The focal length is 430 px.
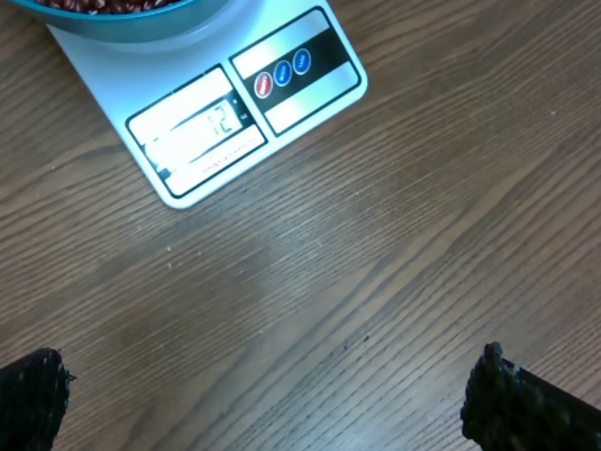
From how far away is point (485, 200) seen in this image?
306mm

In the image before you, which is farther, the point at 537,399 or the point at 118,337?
the point at 118,337

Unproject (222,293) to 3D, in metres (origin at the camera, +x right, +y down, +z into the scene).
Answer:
(-0.051, 0.044, 0.273)

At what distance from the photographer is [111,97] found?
0.243 meters

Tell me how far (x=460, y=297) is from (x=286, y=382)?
13.3 cm

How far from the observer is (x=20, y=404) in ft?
0.246

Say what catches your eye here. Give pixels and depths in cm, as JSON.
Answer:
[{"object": "scale", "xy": [234, 113], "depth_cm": 25.8}]

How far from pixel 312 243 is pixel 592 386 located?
0.231 meters

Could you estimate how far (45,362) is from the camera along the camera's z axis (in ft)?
0.274

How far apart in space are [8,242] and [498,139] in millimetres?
334

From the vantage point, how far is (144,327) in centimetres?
26.4

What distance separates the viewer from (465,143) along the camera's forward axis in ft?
0.999

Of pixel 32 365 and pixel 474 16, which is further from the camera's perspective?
pixel 474 16

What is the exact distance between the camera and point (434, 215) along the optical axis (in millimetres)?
299

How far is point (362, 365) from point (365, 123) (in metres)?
0.164

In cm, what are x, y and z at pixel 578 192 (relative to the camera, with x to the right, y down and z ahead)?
(20.1, -2.4, 31.9)

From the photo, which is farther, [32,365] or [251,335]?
[251,335]

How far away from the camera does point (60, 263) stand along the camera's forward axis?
0.837 feet
